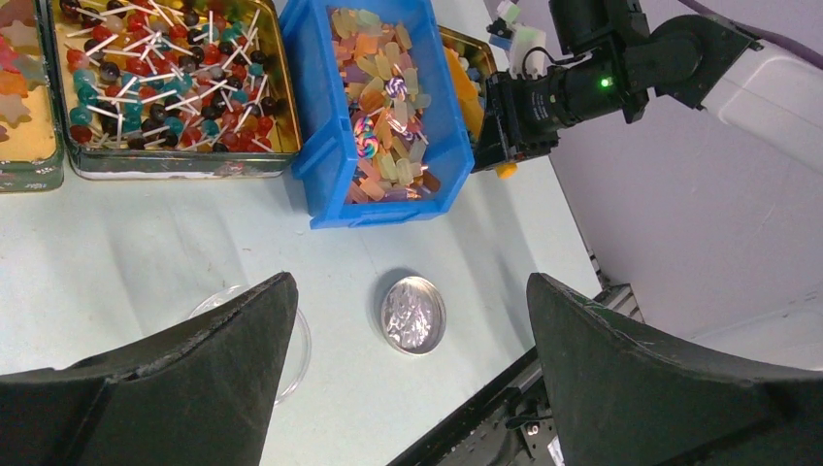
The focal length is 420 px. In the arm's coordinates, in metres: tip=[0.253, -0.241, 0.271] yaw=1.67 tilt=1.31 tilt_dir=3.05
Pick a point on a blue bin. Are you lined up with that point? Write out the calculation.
Blue bin: at (324, 165)
Spot straight below the gripper: (225, 346)
Error right in the image ~ 0.047 m
Error up in the image ~ 0.159 m
Image right, in the arm's axes = (cos(yaw), sin(yaw)) = (cos(1.67), sin(1.67)) = (-0.099, 0.995)
Image up, in the arm's axes = (-sin(yaw), cos(yaw)) = (-0.995, -0.099)
Move = error right * image right + error up * image up = 0.047 * (-0.099, 0.995) + 0.159 * (-0.995, -0.099) = (-0.163, 0.031) m
New position = tip + move = (0.253, -0.241) + (-0.163, 0.031) = (0.090, -0.210) m
Length of the move = sqrt((-0.163)**2 + 0.031**2) = 0.166 m
Lined up (within 0.02 m)? 0.166 >= 0.02, so no
